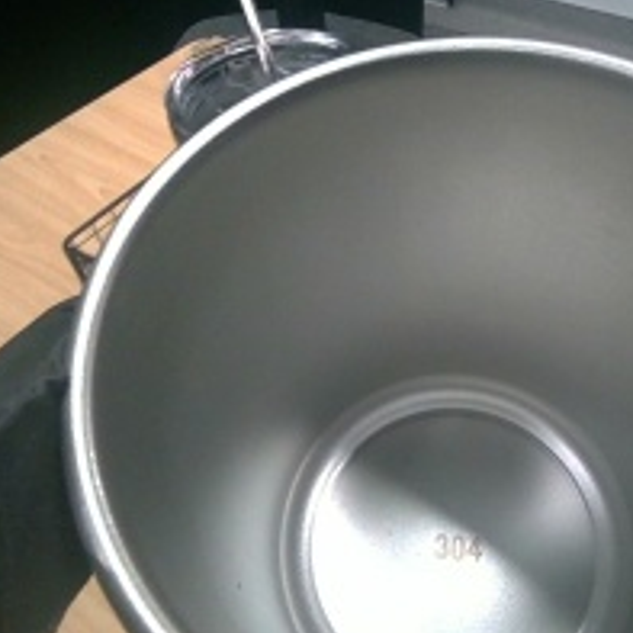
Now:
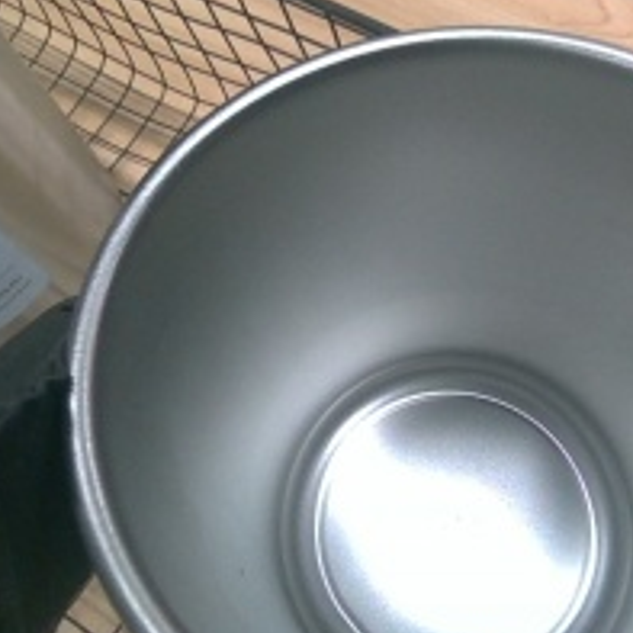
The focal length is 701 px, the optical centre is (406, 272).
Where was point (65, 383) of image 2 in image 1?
on the gripper
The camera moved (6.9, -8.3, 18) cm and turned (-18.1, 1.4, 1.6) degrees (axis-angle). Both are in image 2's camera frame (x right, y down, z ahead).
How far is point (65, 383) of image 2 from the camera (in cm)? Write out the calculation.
Same point in image 1: it moves with the camera, so can't triangulate
Depth by eye ≈ 6.6 cm
